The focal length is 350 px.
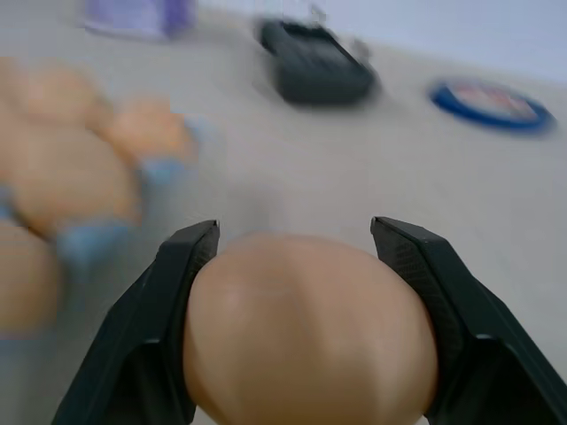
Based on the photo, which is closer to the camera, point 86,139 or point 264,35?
point 86,139

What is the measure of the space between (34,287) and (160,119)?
9.6 centimetres

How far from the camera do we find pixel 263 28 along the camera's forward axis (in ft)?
1.183

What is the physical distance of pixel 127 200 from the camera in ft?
0.453

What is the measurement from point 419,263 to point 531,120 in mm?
380

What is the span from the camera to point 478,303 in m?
0.061

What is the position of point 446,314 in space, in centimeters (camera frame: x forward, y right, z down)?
(6.1, 2.9, 1.8)

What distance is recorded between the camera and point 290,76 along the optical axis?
0.284m

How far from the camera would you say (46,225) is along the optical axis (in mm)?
121

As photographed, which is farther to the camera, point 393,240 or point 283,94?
point 283,94

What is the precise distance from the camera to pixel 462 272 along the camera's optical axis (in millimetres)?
67

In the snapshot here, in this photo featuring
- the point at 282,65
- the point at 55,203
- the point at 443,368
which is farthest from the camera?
the point at 282,65

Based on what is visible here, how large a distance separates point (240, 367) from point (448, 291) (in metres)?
0.039

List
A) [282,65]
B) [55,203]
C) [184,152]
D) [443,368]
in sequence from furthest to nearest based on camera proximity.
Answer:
1. [282,65]
2. [184,152]
3. [55,203]
4. [443,368]

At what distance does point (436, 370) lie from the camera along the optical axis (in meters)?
0.061

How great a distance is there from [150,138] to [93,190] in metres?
0.043

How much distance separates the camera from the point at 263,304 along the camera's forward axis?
0.200ft

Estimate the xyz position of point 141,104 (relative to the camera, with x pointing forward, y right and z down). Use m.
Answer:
(0.170, -0.067, -0.052)

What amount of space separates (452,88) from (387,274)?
0.399 m

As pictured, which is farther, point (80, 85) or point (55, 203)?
point (80, 85)

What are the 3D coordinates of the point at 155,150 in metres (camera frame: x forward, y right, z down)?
(0.163, -0.057, -0.028)

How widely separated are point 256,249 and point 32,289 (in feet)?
0.236

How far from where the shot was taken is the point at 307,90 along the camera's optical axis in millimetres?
293
